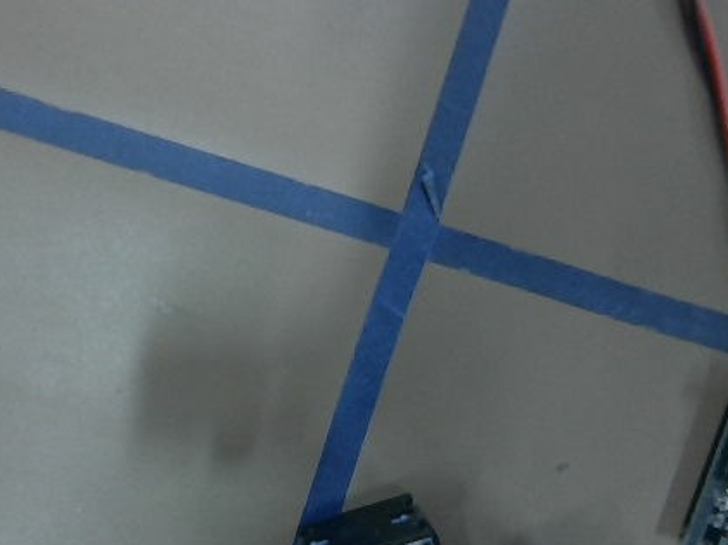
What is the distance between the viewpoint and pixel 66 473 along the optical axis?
0.673 ft

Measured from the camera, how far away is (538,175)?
215 mm

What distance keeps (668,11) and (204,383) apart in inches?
6.11

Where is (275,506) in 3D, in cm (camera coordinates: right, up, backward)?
(-2.4, -6.3, -21.3)

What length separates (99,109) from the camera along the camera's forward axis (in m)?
0.199

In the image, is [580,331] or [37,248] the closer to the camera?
[37,248]

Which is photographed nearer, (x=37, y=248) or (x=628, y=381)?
(x=37, y=248)

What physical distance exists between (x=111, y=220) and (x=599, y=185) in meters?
0.128

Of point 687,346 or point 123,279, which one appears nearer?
point 123,279

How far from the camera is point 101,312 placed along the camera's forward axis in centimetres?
20.3

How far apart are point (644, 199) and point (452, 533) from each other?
4.08 inches

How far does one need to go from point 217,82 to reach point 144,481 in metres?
0.106

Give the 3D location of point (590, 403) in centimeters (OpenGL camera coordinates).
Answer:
(6.1, -3.6, -22.2)

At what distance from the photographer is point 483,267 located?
0.706 feet

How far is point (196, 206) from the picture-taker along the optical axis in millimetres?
204

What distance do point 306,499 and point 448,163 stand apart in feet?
0.318

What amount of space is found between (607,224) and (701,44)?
0.052 m

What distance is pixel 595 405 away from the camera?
222 millimetres

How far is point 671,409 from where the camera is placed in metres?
0.225

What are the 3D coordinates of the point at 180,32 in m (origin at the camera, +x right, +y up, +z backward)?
(-0.046, 0.060, -0.200)

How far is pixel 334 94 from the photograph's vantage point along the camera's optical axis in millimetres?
207
